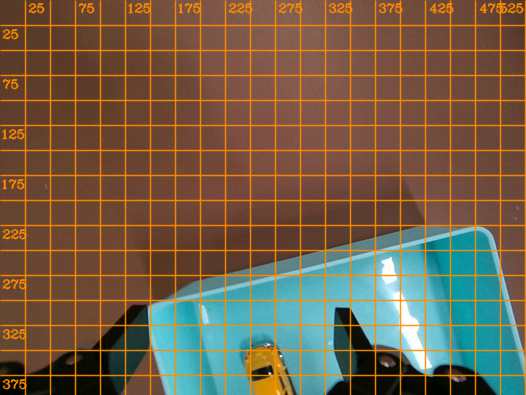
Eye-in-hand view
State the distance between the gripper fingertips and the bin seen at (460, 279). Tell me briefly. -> 27.4 cm from the fingertips.
